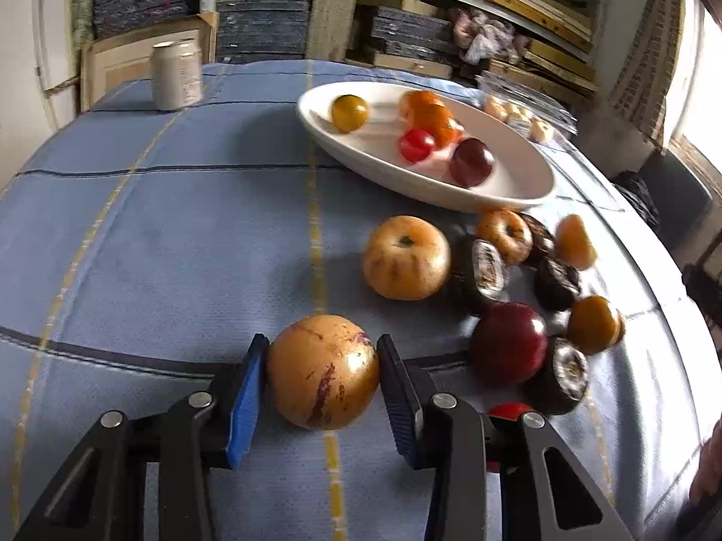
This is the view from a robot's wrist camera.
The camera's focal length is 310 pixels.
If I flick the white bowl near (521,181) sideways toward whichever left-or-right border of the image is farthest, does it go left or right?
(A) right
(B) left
B

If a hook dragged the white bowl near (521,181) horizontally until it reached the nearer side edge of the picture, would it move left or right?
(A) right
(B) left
A

